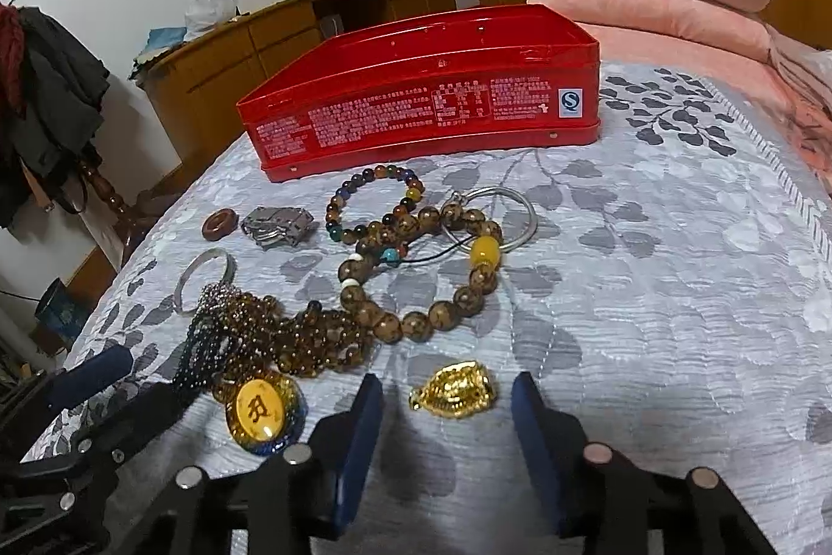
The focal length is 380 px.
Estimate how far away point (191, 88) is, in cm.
103.2
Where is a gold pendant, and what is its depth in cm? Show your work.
Pixel: (454, 398)
Opposite edges: (442, 367), (460, 419)
Span in the image = sqrt((460 - 442)**2 + (419 - 367)**2) = 55 px
Actual span ~ 1.9 cm
Distance from the camera = focal length * actual span / span in the image = 380 * 1.9 / 55 = 13.1 cm
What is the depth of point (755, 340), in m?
0.11
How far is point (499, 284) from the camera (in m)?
0.15
